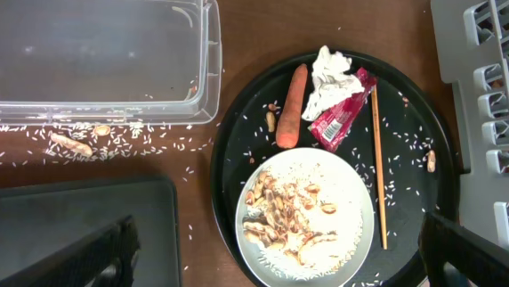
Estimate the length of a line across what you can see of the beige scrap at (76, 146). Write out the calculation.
True size ≈ 5.3 cm
Edges: (50, 136), (92, 153)
Size in the image = sqrt((92 - 50)^2 + (153 - 136)^2) = 45 px
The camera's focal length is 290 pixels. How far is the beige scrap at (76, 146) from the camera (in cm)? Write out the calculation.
Distance = focal length * true size / size in the image = 290 * 5.3 / 45 = 34.2 cm
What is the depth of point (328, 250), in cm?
38.5
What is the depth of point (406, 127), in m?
0.449
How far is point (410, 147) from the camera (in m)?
0.445
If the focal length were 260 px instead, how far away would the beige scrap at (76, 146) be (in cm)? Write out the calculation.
Distance = focal length * true size / size in the image = 260 * 5.3 / 45 = 30.6 cm
